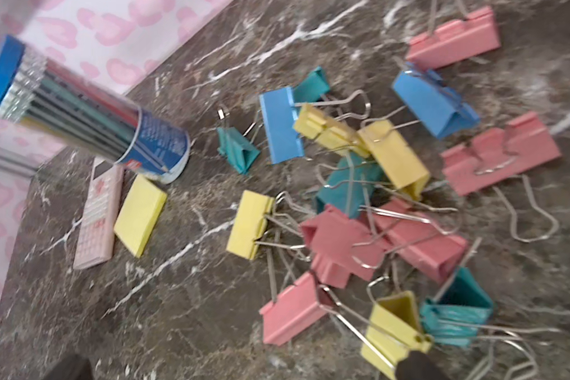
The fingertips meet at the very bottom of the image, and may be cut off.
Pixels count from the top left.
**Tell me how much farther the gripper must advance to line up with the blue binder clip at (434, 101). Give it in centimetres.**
16.0 centimetres

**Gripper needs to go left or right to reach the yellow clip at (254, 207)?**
right

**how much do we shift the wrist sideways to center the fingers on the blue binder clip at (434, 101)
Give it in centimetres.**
right by 11.9 centimetres

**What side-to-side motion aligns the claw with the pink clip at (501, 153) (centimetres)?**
right by 13.8 centimetres

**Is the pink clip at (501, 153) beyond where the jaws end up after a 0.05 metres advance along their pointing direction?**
yes

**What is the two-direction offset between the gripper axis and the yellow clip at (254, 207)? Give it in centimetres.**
right by 1.2 centimetres, down by 8.7 centimetres

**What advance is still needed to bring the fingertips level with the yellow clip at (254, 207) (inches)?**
8.1 inches

